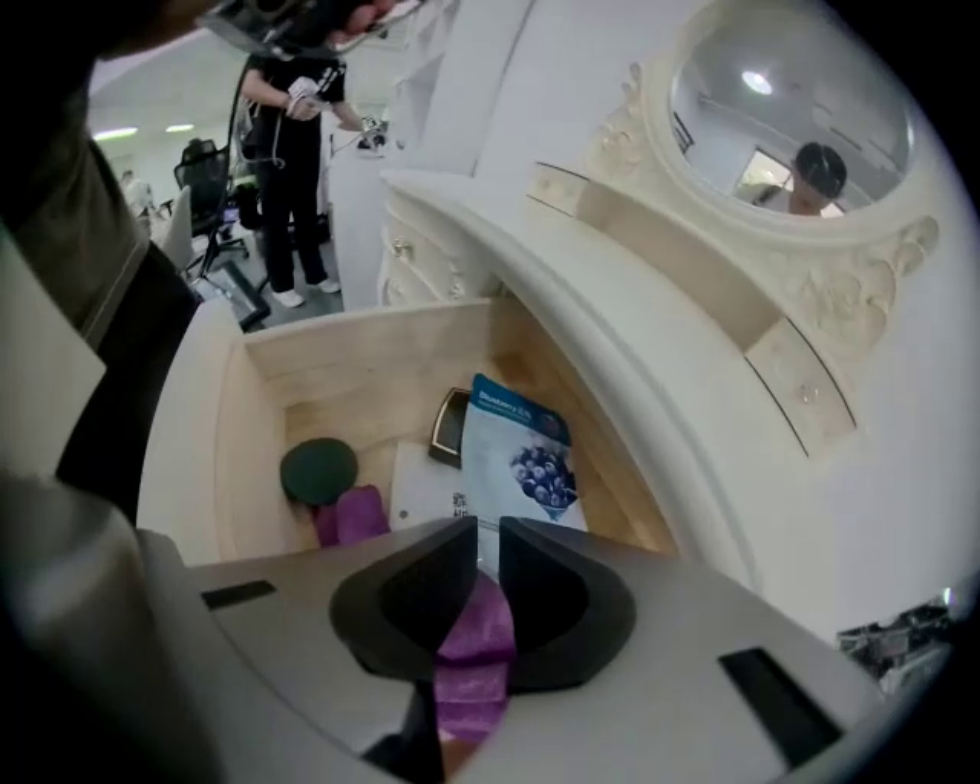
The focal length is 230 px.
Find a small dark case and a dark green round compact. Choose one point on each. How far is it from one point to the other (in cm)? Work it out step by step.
Small dark case: pixel (447, 427), depth ≈ 17.8 cm
Dark green round compact: pixel (319, 470), depth ≈ 14.4 cm
Offset across the image ≈ 9.6 cm
Depth offset = 17.8 - 14.4 = 3.4 cm
Distance = sqrt(offset across the image^2 + depth offset^2) = sqrt(9.6^2 + 3.4^2) = 10.2 cm
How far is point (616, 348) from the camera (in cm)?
9.8
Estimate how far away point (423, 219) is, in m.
0.249
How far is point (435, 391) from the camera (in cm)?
21.6
